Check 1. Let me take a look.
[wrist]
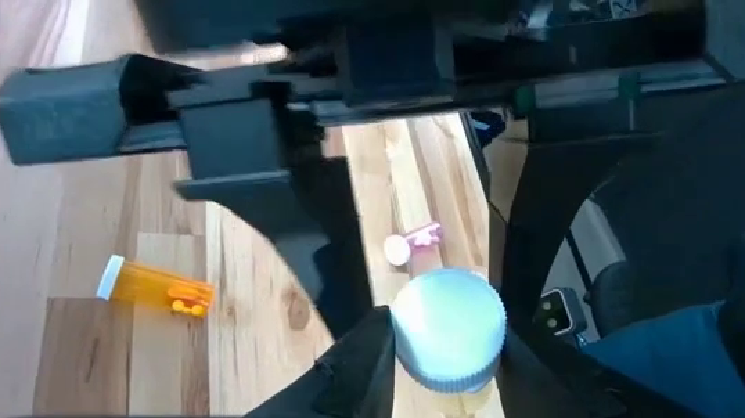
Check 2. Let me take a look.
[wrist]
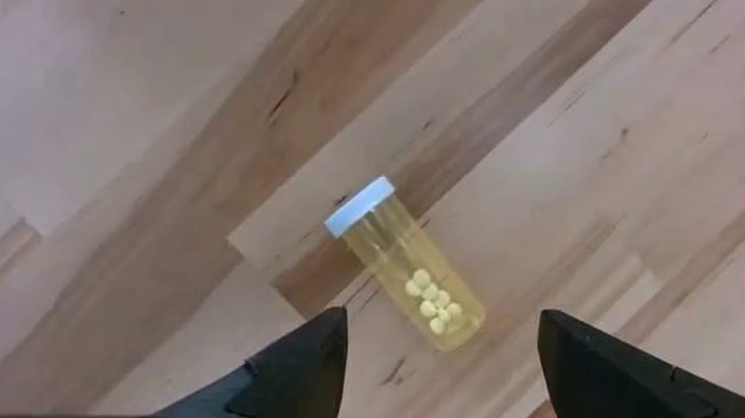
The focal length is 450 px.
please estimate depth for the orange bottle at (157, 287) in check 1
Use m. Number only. 0.285
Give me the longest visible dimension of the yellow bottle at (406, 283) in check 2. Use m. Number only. 0.068
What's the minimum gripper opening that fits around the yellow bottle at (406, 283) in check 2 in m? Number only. 0.025
